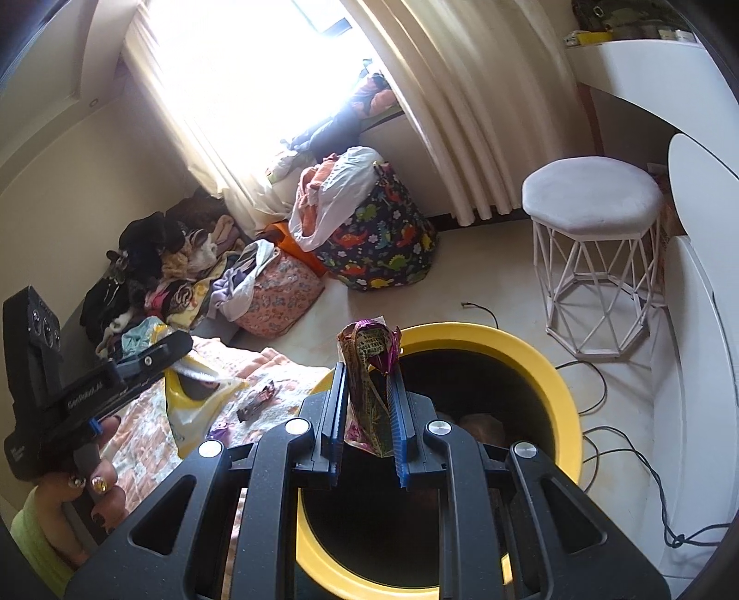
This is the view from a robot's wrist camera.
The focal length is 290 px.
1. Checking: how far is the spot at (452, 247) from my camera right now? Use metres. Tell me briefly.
Measured from the camera, the spot at (452, 247) is 1.29 m away.
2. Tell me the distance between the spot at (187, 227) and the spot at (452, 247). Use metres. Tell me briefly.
Measured point to point, the spot at (187, 227) and the spot at (452, 247) are 1.65 m apart.
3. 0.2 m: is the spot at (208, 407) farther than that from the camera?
Nope.
